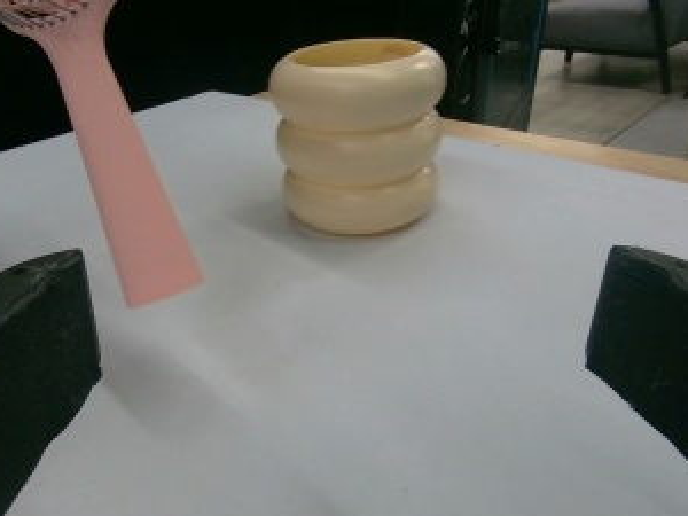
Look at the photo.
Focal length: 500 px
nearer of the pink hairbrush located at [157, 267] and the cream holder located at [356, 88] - The pink hairbrush.
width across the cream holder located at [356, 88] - 9.6 cm.
